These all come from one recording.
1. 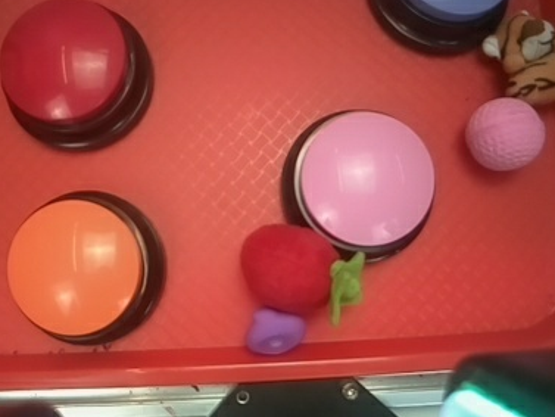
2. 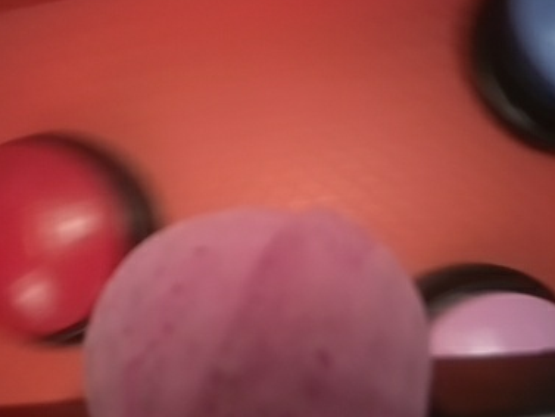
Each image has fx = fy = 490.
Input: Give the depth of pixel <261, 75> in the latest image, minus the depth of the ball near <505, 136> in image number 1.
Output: -6.6 cm
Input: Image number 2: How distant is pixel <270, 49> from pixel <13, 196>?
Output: 11.5 cm
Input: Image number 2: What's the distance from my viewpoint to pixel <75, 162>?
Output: 18.1 cm
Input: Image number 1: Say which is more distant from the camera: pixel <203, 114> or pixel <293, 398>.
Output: pixel <203, 114>
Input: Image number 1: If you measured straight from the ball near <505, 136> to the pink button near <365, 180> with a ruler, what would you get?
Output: 8.5 cm
